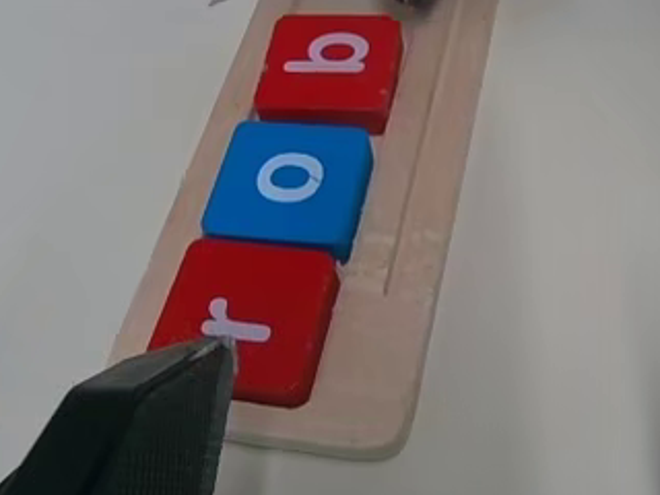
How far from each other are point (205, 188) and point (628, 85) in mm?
98

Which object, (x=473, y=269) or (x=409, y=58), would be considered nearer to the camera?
(x=473, y=269)

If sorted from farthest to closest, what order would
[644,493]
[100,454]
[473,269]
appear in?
[473,269] > [644,493] > [100,454]

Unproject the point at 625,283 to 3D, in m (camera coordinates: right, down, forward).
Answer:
(0.058, 0.007, 0.154)

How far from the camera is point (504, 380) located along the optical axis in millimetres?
148

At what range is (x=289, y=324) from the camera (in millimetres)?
154

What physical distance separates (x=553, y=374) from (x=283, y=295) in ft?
0.174

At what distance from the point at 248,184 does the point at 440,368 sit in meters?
0.057

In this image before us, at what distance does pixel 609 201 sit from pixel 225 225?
7.9 cm

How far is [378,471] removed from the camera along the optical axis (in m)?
0.143

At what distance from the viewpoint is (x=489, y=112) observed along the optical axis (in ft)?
0.609

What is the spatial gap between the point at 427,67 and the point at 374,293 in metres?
0.064

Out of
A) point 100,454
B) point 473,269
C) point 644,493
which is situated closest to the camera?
point 100,454

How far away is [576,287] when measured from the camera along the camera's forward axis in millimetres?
156

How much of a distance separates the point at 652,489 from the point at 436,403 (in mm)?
41

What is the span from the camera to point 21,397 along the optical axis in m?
0.168

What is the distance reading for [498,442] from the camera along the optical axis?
14.2 cm

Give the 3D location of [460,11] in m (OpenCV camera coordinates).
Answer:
(0.033, -0.059, 0.203)

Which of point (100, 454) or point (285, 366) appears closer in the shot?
point (100, 454)

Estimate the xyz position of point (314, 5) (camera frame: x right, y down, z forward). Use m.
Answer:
(-0.003, -0.062, 0.215)

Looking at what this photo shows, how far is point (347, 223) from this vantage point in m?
0.165

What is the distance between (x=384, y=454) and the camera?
0.143 m
